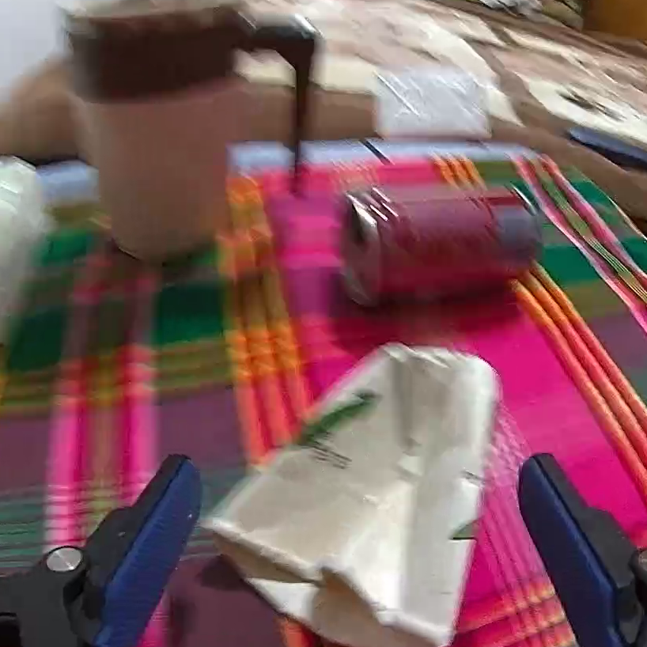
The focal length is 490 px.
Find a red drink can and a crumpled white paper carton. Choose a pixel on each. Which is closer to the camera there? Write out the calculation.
Red drink can: at (436, 252), depth ≈ 20.0 cm
Crumpled white paper carton: at (365, 498), depth ≈ 13.3 cm
Compare the depths: 13.3 < 20.0
Closer: crumpled white paper carton
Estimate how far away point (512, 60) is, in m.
0.92
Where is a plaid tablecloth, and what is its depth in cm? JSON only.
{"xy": [9, 418], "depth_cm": 16.0}
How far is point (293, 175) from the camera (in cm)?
24.1
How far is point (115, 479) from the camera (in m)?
0.15
